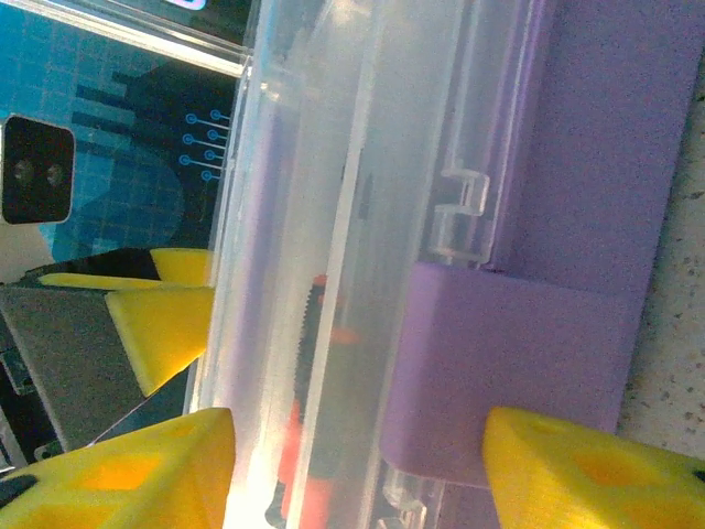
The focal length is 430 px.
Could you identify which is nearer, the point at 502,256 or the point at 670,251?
the point at 502,256

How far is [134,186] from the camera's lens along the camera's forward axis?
2.297ft

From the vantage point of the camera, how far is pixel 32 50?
2.117 ft

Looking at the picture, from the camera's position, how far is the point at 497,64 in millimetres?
104

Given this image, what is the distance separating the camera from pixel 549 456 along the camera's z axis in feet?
0.220

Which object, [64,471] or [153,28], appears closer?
[64,471]

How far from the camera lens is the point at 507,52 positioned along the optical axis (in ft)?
0.339

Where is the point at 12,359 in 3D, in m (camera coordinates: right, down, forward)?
(-0.108, 0.029, 0.135)

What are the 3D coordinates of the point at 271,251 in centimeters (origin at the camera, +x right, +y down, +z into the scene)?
(-2.5, -0.5, 13.0)

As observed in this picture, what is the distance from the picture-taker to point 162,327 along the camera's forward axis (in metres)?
0.133

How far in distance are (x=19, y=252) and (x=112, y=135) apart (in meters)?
0.617

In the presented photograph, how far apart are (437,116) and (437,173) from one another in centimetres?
1.4

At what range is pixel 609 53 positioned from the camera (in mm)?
109

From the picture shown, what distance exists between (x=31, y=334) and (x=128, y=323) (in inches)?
1.17

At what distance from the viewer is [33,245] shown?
0.571 feet

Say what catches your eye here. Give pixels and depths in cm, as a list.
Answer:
- purple latch [496,365]: 9.0 cm

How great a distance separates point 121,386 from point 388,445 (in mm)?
85

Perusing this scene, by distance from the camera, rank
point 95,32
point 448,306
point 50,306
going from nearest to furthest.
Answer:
point 448,306, point 50,306, point 95,32
